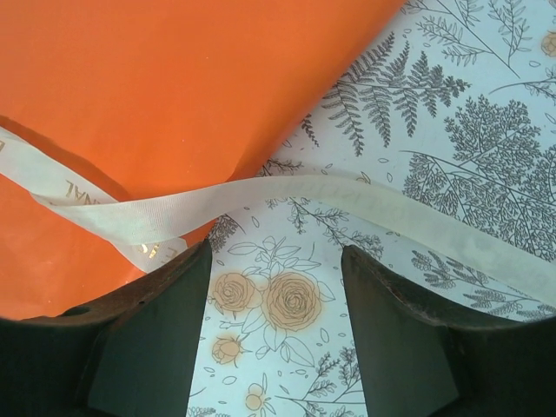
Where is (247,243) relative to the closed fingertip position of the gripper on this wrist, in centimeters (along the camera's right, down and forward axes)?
(-2.1, 0.6, 8.8)

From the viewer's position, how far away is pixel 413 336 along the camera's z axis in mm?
71

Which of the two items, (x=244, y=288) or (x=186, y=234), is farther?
(x=244, y=288)

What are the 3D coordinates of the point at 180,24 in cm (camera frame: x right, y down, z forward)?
(-6.4, -11.8, 21.9)

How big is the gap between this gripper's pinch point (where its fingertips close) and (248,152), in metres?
0.073

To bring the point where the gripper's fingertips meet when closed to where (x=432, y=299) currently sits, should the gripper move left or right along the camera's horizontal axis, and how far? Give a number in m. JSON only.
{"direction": "right", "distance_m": 0.041}

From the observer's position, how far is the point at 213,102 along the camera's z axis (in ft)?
0.676

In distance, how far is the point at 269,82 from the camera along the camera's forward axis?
205 millimetres

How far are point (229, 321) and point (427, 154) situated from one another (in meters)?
0.177

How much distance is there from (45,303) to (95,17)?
18.5 cm

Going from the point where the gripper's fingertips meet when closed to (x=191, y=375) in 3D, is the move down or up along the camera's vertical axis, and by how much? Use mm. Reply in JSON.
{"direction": "down", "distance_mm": 40}

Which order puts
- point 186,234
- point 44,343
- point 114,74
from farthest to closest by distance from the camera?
point 114,74
point 186,234
point 44,343

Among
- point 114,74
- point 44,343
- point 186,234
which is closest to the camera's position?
point 44,343

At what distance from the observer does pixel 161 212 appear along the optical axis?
185mm

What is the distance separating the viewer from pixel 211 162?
19.9cm

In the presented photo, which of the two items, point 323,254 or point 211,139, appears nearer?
point 211,139

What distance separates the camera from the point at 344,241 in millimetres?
231

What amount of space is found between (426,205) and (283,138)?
4.13 inches

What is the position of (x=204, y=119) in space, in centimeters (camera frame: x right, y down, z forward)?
(-4.5, -5.3, 20.5)

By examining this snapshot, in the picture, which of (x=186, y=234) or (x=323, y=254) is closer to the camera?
(x=186, y=234)

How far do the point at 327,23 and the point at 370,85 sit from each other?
2.15 inches

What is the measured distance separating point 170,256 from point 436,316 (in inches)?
5.98

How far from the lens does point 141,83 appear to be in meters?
0.216

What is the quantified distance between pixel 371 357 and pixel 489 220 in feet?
0.539

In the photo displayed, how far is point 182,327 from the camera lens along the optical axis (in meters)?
0.107

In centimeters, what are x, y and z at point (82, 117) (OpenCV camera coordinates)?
(-12.5, -5.7, 21.6)

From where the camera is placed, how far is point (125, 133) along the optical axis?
21.2cm
